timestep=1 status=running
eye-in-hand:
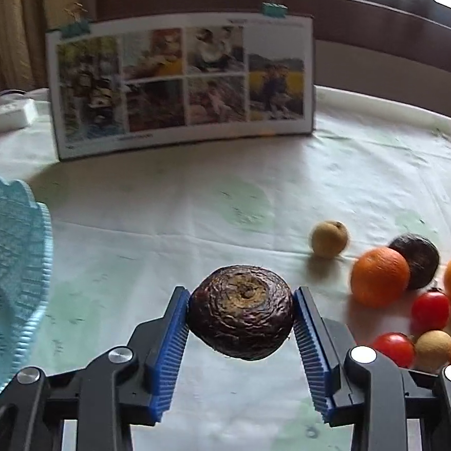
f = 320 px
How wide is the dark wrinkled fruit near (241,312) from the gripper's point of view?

3.8 centimeters

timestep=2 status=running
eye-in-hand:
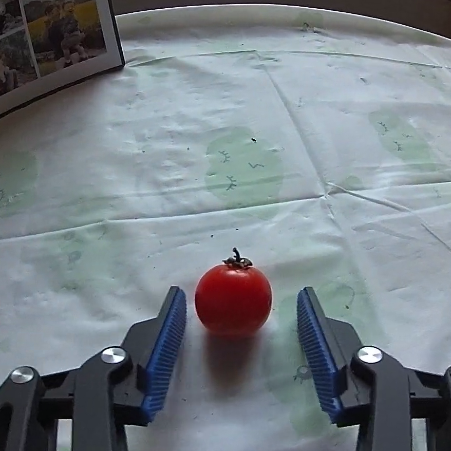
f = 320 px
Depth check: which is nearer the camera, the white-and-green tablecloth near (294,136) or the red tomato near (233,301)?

the red tomato

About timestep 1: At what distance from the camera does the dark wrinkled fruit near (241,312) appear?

10.4 centimeters

